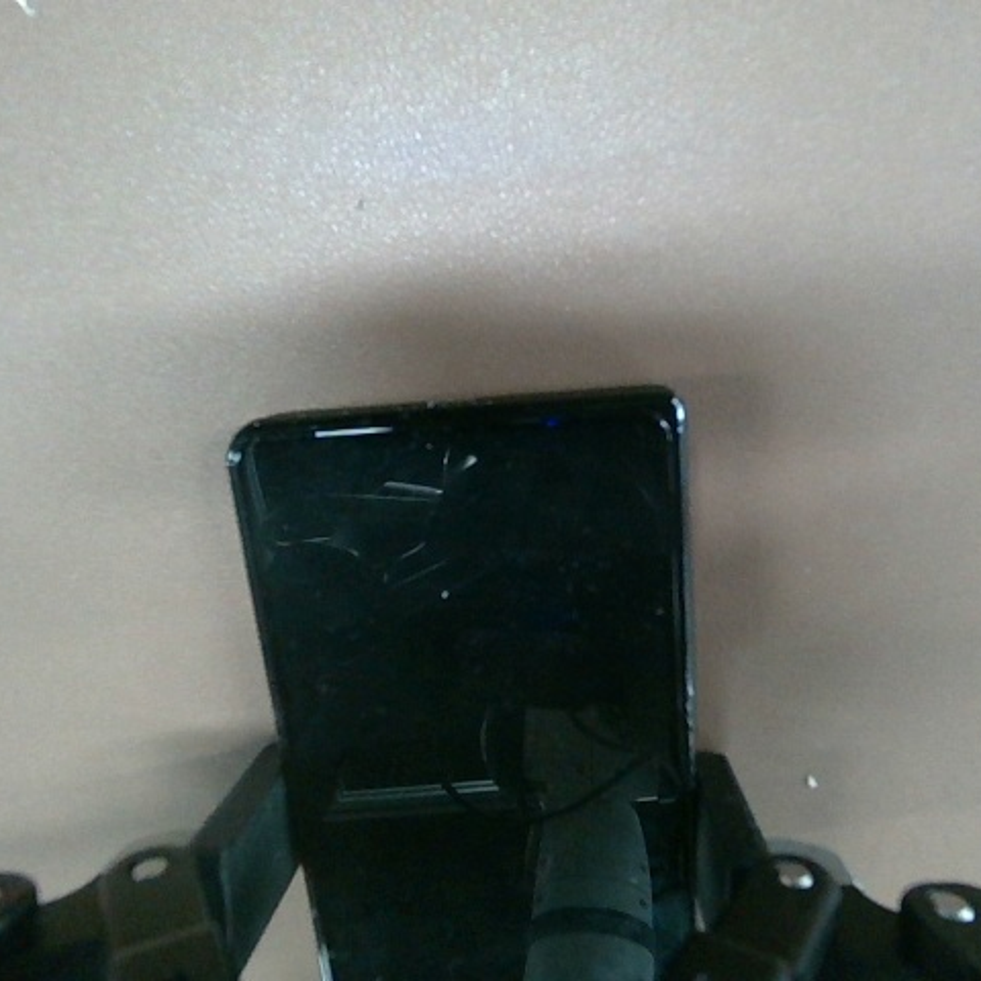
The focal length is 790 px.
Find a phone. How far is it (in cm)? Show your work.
Position in the image: (471, 573)
Opposite edges: (274, 704), (690, 676)
Span in the image = √((690 - 274)² + (704 - 676)²) = 417 px
Physical span ≈ 6.7 cm
Depth = focal length · physical span / span in the image = 790 · 6.7 / 417 = 12.7 cm
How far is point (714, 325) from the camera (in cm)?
12.7
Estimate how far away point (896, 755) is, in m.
0.148
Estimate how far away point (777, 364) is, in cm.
12.8
